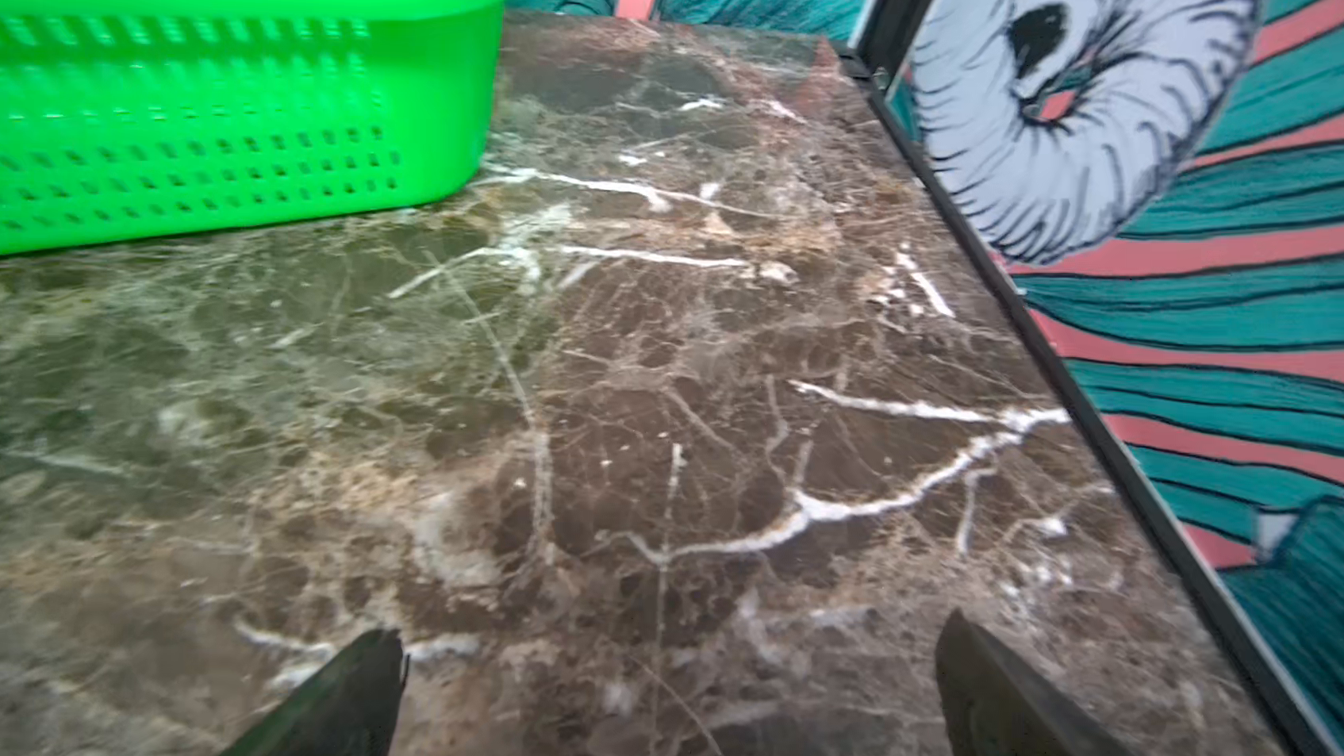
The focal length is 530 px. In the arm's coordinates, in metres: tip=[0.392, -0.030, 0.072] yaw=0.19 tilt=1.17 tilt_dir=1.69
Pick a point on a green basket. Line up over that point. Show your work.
Green basket: at (205, 45)
Spot straight below the gripper: (627, 711)
Gap right in the image ~ -0.127 m
Gap up in the image ~ 0.122 m
Image right, in the arm's axes = (cos(yaw), sin(yaw)) = (cos(0.19), sin(0.19)) = (0.982, 0.189)
Image up, in the arm's axes = (-sin(yaw), cos(yaw)) = (-0.189, 0.982)
Move = gap right * image right + gap up * image up = -0.127 * (0.982, 0.189) + 0.122 * (-0.189, 0.982) = (-0.148, 0.096) m
New position = tip + move = (0.392, -0.030) + (-0.148, 0.096) = (0.244, 0.066) m
Length of the move = sqrt((-0.148)**2 + 0.096**2) = 0.176 m
Lined up before the move (within 0.02 m)? 0.176 >= 0.02, so no
